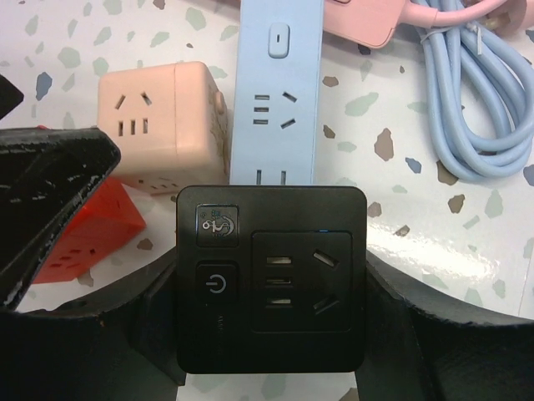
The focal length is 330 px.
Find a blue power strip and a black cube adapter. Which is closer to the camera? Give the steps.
Blue power strip: at (280, 33), depth ≈ 16.8 cm
Black cube adapter: at (271, 267), depth ≈ 10.1 cm
Comparison: 10.1 < 16.8
Closer to the camera: black cube adapter
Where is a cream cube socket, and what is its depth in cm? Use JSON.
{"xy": [163, 114], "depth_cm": 15.8}
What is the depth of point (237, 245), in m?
0.100
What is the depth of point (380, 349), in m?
0.092
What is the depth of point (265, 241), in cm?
10.0
